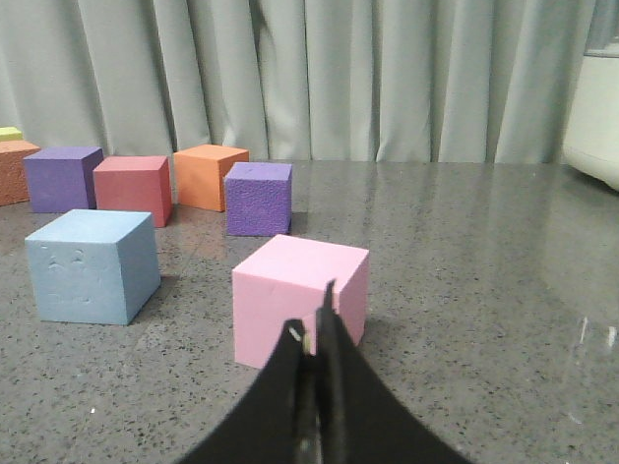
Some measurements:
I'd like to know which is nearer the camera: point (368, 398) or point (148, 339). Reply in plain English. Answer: Comparing point (368, 398) with point (148, 339), the nearer to the camera is point (368, 398).
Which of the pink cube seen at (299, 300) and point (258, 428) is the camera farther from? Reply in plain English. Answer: Between the pink cube seen at (299, 300) and point (258, 428), the object deeper in the scene is the pink cube seen at (299, 300).
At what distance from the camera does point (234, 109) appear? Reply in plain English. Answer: From where the picture was taken, point (234, 109) is about 748 mm away.
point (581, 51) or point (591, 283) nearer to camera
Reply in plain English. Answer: Of point (581, 51) and point (591, 283), the camera is closer to point (591, 283).
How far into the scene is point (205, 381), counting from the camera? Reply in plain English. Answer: Seen from the camera, point (205, 381) lies at a depth of 269 mm.
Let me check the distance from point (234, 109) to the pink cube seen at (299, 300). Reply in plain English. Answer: Going straight from point (234, 109) to the pink cube seen at (299, 300) covers 556 mm.
